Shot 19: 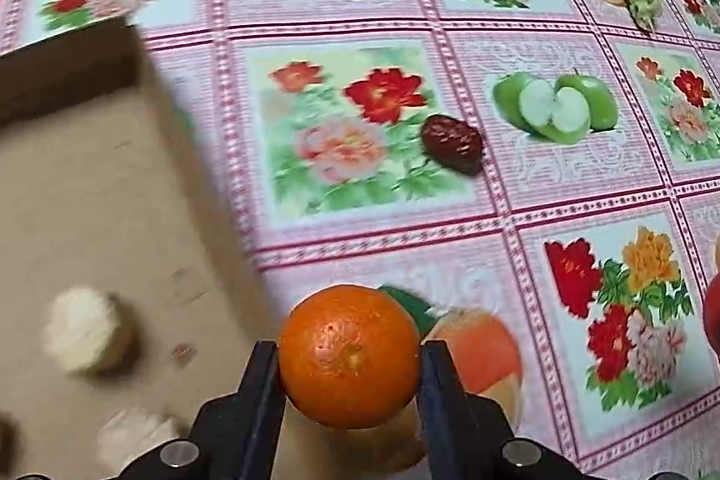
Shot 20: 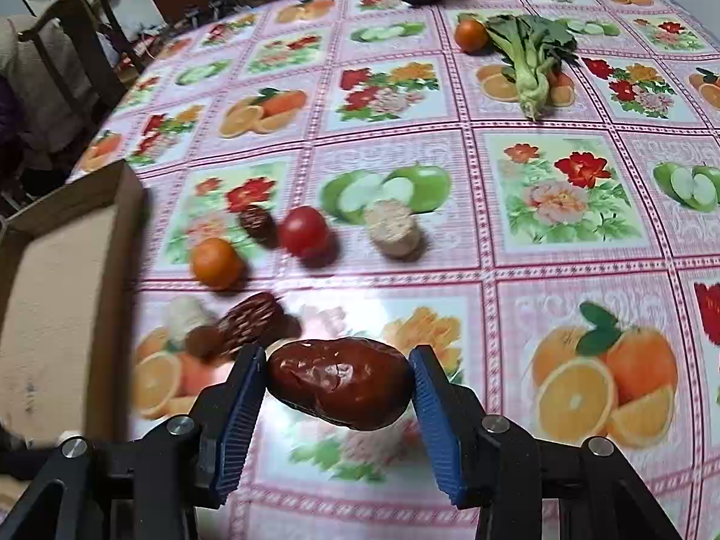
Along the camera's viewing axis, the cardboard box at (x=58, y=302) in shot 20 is two hundred seventy-one millimetres out.
